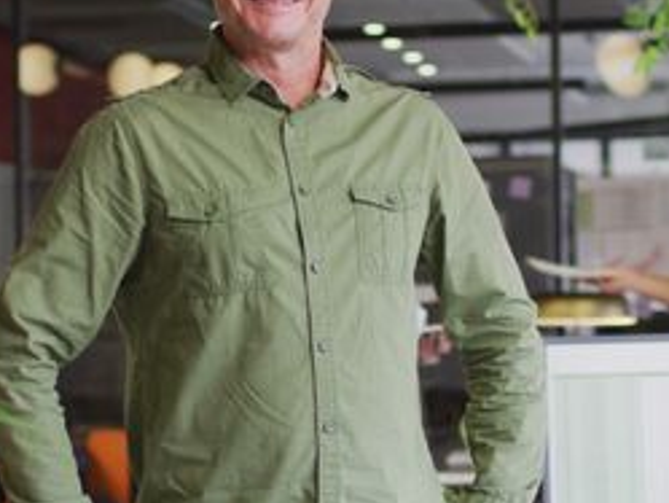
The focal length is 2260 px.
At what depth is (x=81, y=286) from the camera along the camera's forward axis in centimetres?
259

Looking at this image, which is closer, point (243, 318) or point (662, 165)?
point (243, 318)

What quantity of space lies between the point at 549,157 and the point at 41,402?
8105 mm

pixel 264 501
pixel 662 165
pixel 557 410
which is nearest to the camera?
pixel 264 501

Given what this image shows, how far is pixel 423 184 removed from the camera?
8.73ft

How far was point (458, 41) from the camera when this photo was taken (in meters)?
10.6

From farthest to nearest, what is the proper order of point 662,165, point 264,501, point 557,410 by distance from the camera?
point 662,165, point 557,410, point 264,501

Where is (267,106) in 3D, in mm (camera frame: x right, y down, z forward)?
(-79, -170, 2637)

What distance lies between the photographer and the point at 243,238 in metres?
2.57

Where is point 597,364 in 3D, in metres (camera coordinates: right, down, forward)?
(0.42, 0.18, 3.58)

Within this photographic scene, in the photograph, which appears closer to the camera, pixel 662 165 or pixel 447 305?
pixel 447 305

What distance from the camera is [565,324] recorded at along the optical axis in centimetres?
715

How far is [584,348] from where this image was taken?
3.58 meters

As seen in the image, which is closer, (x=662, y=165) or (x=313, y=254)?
(x=313, y=254)

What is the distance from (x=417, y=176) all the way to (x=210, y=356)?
330 millimetres

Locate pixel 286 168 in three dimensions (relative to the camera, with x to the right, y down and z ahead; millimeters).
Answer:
(-56, -96, 2606)

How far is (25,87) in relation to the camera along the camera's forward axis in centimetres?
1111

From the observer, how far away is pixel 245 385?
2.56 meters

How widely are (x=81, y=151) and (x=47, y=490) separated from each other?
15.5 inches

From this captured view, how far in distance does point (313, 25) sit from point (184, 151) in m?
0.21

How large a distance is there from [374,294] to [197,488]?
301 mm

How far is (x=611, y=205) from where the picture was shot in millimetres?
10528

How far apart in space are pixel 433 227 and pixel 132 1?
8.40 meters
